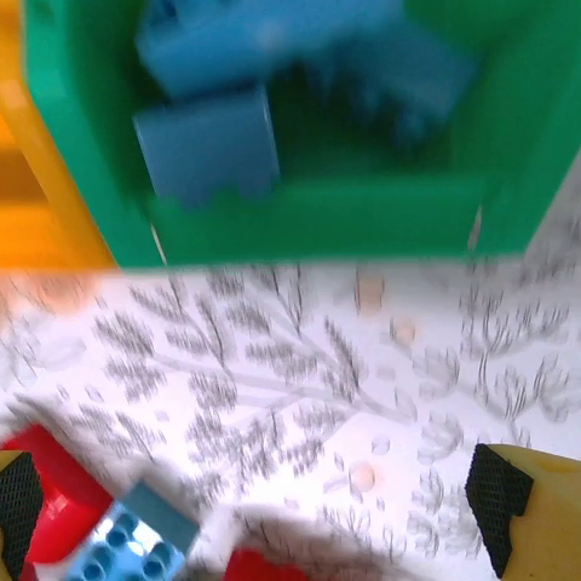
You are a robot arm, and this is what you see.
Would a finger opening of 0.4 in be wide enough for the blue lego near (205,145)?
nope
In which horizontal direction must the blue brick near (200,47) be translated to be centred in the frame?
right
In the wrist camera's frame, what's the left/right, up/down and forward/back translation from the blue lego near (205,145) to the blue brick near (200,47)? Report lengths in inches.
left by 0.1 in, up by 1.0 in, forward by 0.2 in
